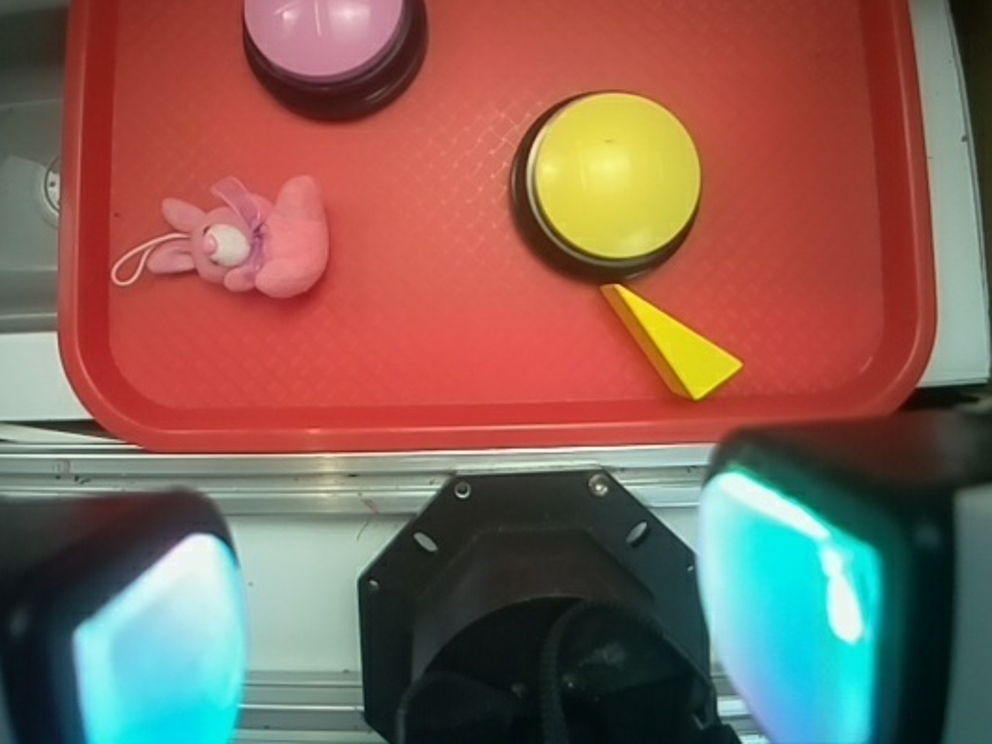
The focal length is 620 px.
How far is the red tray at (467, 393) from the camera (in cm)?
29.4
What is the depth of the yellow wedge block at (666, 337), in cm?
28.5
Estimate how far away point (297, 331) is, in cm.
28.7
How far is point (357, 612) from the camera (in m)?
0.265
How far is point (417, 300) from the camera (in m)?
0.289
